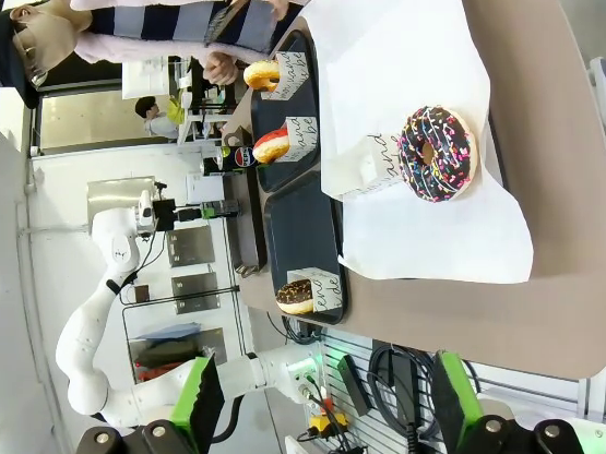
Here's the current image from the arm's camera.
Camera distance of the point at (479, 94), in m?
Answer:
About 0.298 m.
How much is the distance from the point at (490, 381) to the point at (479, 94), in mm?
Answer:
323 mm
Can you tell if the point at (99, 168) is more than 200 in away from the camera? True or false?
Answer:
False.
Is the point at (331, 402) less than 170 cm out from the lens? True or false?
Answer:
True.
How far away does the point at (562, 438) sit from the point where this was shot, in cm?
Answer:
Roughly 7.2 cm.
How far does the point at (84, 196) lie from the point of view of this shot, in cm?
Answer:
The depth is 268.8 cm.
